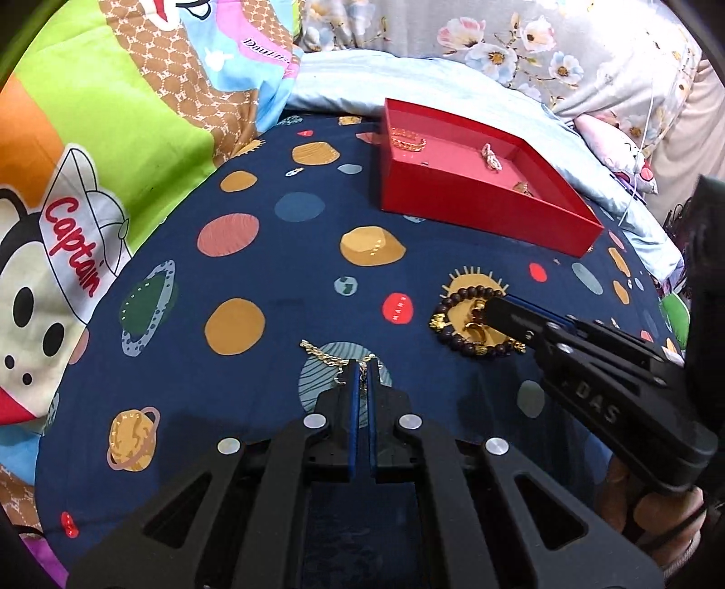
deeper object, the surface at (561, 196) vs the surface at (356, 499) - The surface at (561, 196)
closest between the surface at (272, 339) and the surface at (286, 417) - The surface at (286, 417)
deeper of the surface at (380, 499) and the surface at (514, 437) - The surface at (514, 437)
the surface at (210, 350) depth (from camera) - 5 inches
